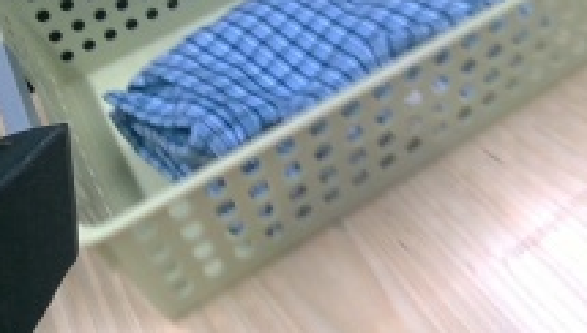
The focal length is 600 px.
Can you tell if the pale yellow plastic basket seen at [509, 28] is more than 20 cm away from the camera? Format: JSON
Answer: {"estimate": true}
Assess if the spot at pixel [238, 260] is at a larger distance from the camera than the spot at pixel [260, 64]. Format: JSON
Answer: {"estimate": false}
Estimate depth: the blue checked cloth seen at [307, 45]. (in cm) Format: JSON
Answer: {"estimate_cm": 30.4}
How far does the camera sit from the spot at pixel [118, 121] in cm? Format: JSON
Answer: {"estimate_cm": 30.3}
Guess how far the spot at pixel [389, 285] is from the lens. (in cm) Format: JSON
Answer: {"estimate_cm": 26.1}
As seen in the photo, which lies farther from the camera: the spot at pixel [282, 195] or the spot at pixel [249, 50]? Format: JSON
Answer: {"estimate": "spot at pixel [249, 50]"}
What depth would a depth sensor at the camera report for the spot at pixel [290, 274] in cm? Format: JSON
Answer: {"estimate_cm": 27.2}
